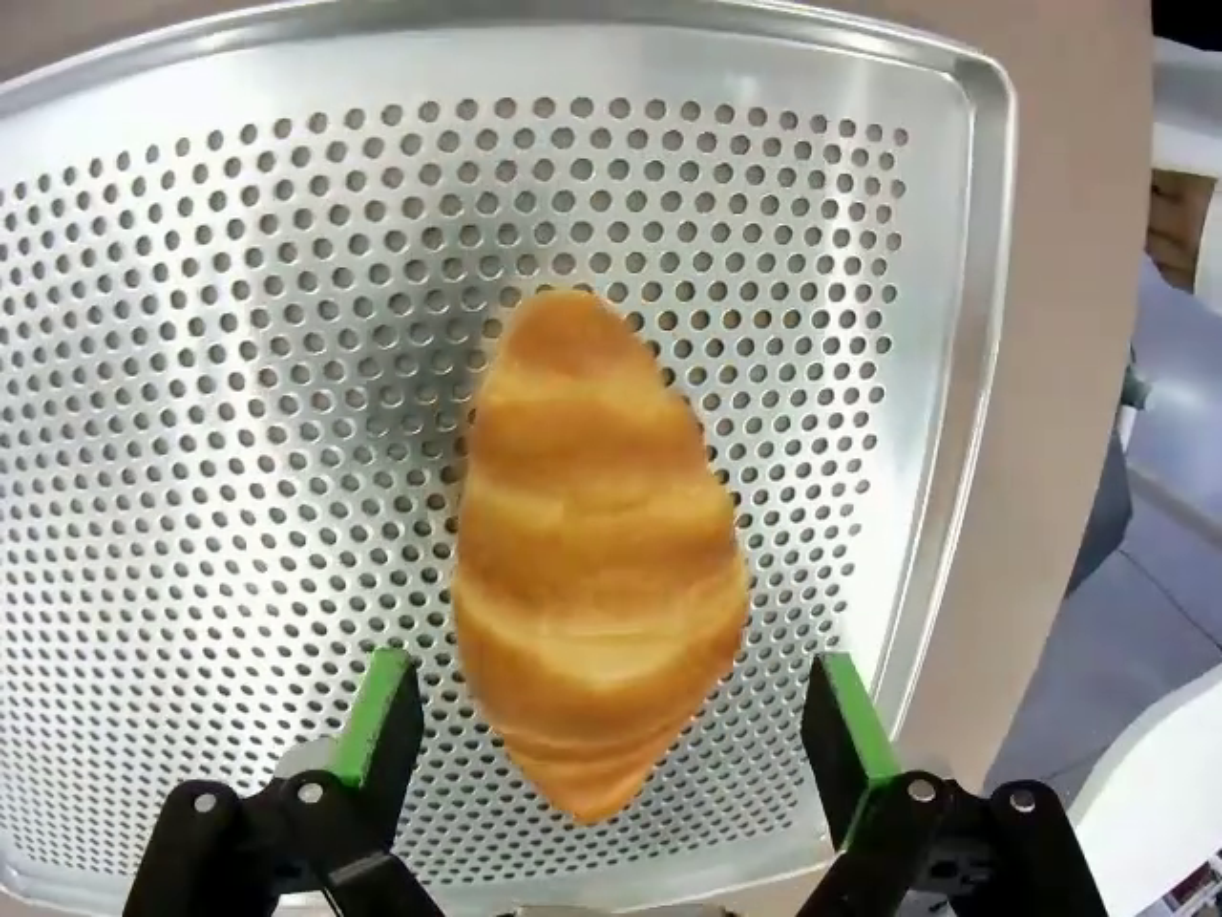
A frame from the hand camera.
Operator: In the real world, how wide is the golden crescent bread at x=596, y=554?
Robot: A grasp on the golden crescent bread at x=596, y=554 requires a jaw opening of about 0.064 m.
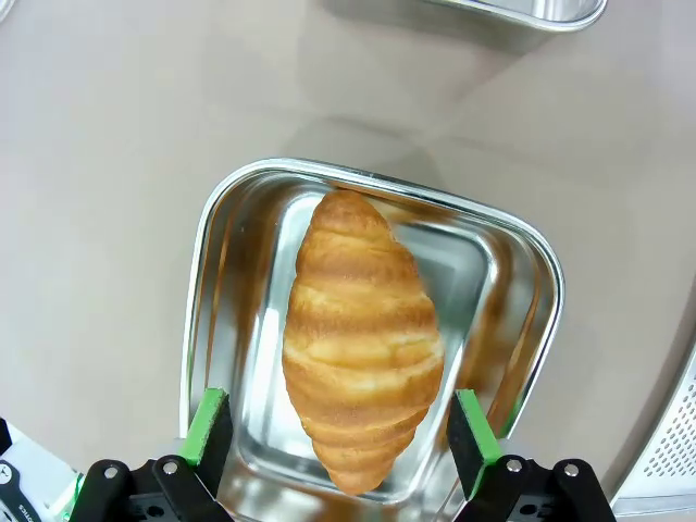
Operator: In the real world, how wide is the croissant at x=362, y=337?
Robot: A grasp on the croissant at x=362, y=337 requires a jaw opening of about 0.064 m.
